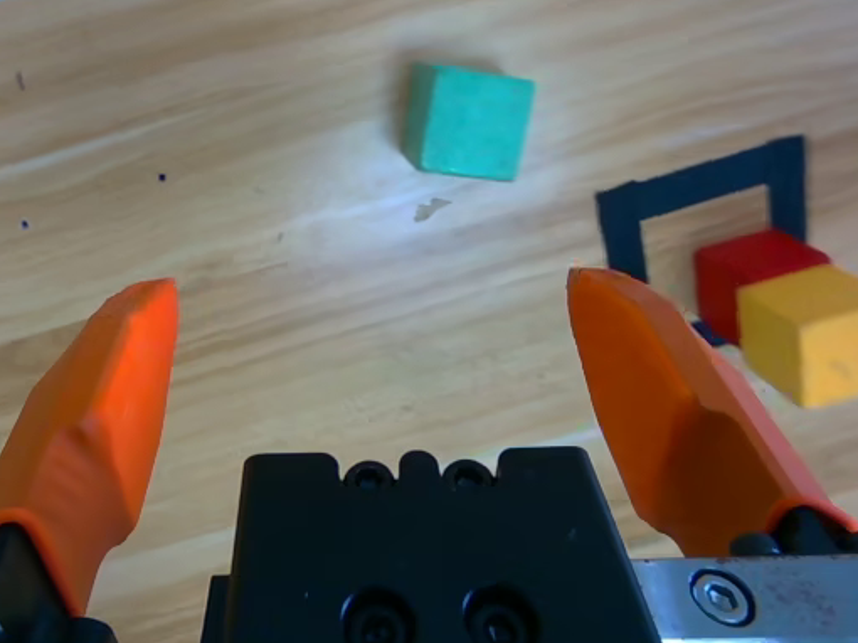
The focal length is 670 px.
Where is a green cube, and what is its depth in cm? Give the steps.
Position in the image: (468, 120)
Opposite edges: (459, 175), (471, 68)
Size in the image = √((471 − 459)² + (175 − 68)²) = 108 px
True size ≈ 4.1 cm
Depth = focal length × true size ÷ size in the image = 670 × 4.1 ÷ 108 = 25.4 cm
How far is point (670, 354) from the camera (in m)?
0.10
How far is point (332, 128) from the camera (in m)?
0.29
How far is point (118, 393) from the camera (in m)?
0.10
